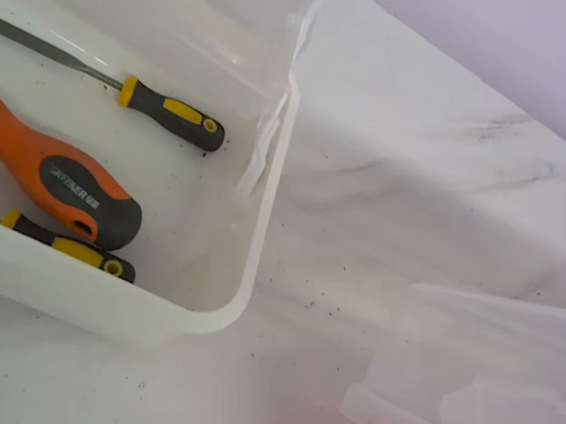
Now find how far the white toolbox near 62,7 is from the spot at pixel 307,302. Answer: Approximately 0.213 m
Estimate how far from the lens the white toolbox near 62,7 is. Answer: Approximately 0.338 m
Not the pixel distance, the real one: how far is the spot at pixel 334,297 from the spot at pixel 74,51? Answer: Approximately 0.202 m
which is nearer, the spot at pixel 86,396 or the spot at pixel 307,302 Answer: The spot at pixel 86,396
